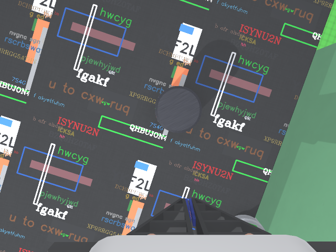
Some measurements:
Which is nearer to the camera, would you say: the point at [266, 190] or the point at [227, 119]?
Answer:
the point at [227, 119]
If I'm looking through this camera, how far away is the point at [42, 234]? A rough figure will do. Write numbers in words.
Answer:
fifty centimetres
How much distance separates the camera from the point at [205, 194]? A rough figure will do. Write numbers in words.
Answer:
forty-nine centimetres
Tell me the distance from the viewpoint to the point at [212, 125]. A rough figure will do. Write numbers in words.
Answer:
forty-eight centimetres
Tell me how far it is between the point at [227, 119] and the point at [42, 234]. A rough figure will do. Write numbers in words.
Answer:
forty-five centimetres
is the camera less than 30 centimetres away from the point at [203, 89]
True or false?
Answer:
false
